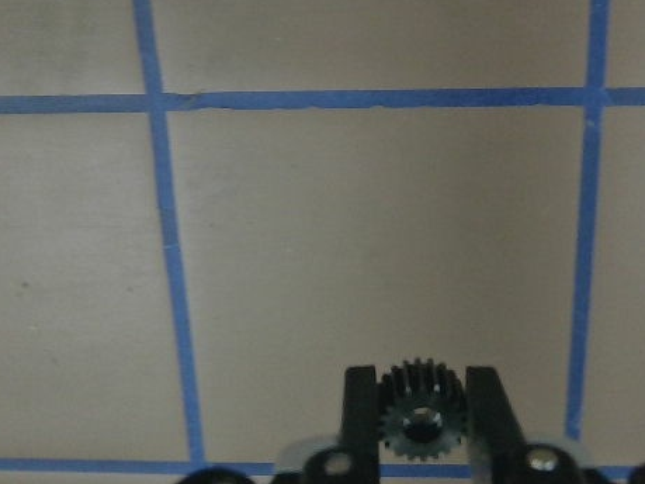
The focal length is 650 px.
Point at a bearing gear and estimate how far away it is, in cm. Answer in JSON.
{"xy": [420, 394], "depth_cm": 14.1}
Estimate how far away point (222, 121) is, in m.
0.363
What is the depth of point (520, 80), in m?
0.349
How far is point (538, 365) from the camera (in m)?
0.396
